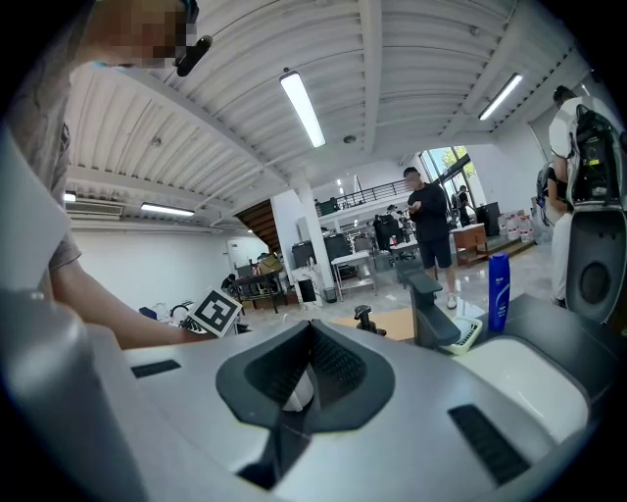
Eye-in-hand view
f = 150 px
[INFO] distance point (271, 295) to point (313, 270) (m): 1.07
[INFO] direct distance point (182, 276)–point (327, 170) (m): 4.71
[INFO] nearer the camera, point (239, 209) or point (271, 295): point (271, 295)
